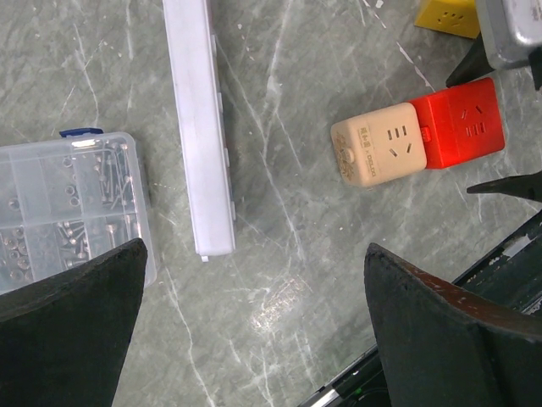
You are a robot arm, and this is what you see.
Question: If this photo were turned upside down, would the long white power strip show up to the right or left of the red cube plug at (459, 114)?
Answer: right

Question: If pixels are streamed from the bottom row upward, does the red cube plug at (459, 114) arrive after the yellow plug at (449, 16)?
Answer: no

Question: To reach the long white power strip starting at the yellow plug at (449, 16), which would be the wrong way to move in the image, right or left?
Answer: right

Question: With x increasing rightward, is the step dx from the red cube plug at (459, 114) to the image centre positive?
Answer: no

